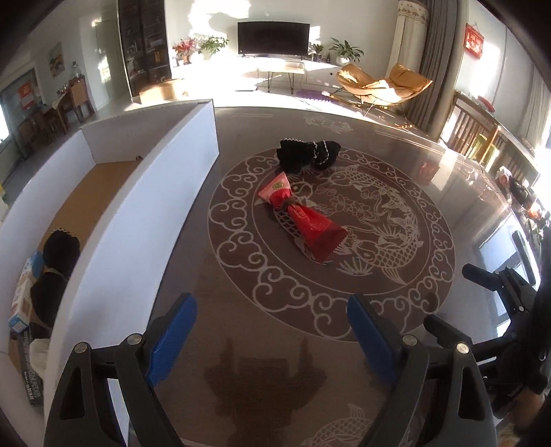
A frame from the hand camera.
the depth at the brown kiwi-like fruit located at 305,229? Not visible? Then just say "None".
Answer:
None
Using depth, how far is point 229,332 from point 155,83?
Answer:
3.343 m
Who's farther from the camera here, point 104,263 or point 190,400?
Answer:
point 190,400
